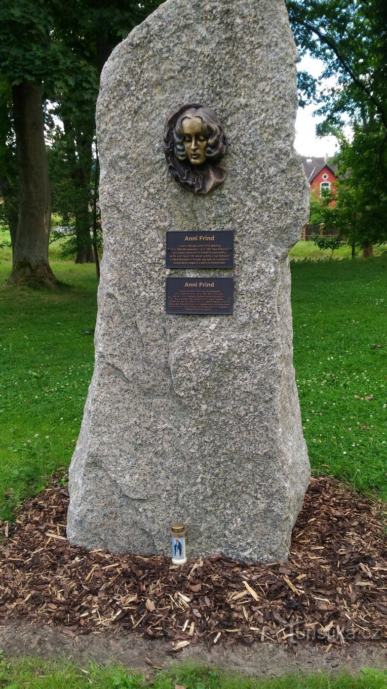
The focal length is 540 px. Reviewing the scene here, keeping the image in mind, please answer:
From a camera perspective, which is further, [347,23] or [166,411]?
[347,23]

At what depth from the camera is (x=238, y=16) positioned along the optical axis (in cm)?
312

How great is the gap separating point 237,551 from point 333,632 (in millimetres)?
773

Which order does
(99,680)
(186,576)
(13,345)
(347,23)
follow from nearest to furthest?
(99,680) < (186,576) < (13,345) < (347,23)

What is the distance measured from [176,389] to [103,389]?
1.76 ft

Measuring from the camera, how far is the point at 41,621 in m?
3.33

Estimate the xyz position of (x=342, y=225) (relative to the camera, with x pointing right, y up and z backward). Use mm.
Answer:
(7470, 5955, -26756)

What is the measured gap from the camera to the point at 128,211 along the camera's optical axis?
3493mm

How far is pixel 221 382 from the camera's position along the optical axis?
11.3 feet

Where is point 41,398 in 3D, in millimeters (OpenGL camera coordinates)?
(-1972, -701, -7020)

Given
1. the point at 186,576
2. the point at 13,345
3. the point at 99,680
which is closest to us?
the point at 99,680

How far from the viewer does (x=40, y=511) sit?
4379 mm

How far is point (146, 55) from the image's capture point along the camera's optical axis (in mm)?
3286

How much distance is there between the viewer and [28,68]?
9.79 metres

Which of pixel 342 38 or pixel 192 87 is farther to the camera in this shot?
pixel 342 38

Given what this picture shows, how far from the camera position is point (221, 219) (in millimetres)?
3353

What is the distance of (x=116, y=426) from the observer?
3690mm

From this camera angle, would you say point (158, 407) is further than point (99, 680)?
Yes

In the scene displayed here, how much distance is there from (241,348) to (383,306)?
8.80 metres

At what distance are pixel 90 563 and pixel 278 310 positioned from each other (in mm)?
2134

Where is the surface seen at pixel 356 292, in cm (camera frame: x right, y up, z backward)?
(402, 129, -1322)

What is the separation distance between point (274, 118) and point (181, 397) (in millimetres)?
1821

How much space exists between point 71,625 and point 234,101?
3302 millimetres
